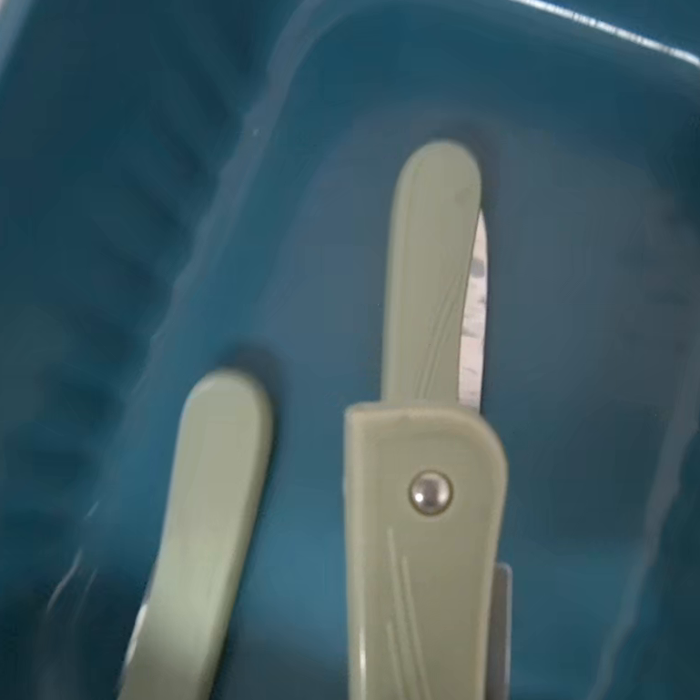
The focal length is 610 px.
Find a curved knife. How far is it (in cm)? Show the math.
Pixel: (188, 588)
Edges: (149, 581), (234, 602)
Apparent size = sqrt((234 - 149)**2 + (602 - 581)**2) = 88 px
Real size ~ 2.1 cm
Depth = focal length * real size / apparent size = 610 * 2.1 / 88 = 14.6 cm
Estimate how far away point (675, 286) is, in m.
0.156
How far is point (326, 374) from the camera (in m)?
0.160
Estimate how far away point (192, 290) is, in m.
0.162
